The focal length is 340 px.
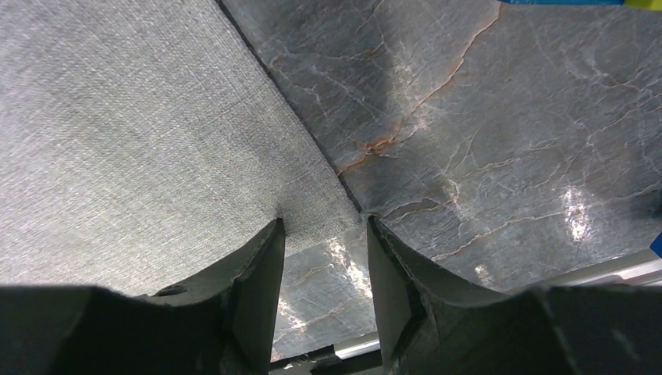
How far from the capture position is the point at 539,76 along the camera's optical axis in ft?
0.379

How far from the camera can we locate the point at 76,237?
0.155 m

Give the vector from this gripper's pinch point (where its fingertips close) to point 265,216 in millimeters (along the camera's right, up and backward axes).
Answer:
(-27, 5, 0)

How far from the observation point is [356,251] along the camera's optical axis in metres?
0.163

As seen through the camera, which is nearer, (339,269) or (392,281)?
(392,281)

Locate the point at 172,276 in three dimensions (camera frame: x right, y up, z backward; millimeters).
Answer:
(-80, -45, -172)

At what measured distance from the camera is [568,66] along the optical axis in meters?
0.114

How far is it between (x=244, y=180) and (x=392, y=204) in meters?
0.063

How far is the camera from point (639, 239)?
0.162m

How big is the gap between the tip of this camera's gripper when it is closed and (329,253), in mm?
21

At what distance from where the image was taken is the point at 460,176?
0.457 feet

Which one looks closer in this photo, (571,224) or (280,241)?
(280,241)

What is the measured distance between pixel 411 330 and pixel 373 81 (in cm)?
8.2

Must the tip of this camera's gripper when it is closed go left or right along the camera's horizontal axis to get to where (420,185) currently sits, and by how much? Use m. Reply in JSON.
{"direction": "right", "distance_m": 0.040}

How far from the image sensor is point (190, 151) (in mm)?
130

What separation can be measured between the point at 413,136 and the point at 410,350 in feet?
0.269

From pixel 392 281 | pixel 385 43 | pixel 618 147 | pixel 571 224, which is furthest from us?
pixel 571 224

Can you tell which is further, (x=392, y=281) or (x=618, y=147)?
(x=618, y=147)

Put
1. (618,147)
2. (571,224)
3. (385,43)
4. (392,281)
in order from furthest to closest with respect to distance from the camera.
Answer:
(571,224) > (618,147) > (385,43) > (392,281)

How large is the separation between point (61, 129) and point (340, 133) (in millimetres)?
103

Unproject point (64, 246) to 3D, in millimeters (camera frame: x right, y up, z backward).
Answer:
(-125, -27, -158)

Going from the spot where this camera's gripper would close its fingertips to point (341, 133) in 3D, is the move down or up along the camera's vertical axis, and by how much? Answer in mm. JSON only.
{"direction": "up", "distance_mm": 37}

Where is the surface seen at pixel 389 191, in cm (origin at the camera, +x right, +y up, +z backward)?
(2.5, -0.1, -14.3)

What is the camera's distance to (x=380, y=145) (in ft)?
0.427

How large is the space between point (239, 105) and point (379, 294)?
8.1cm

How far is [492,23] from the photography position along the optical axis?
0.346 ft
